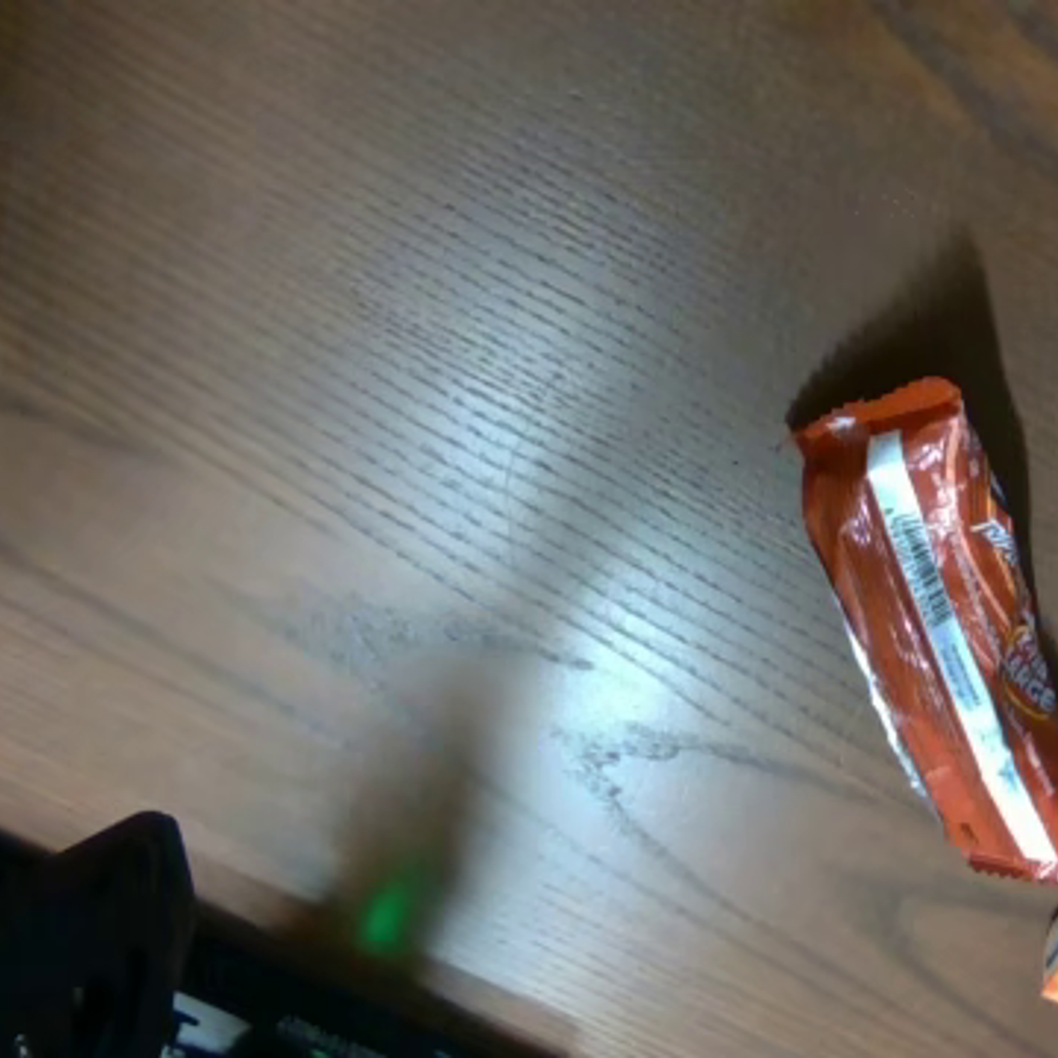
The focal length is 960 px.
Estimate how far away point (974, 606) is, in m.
0.24
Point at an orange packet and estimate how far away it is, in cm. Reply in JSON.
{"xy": [903, 504], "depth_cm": 23.4}
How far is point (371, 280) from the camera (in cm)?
25.5
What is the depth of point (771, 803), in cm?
32.0
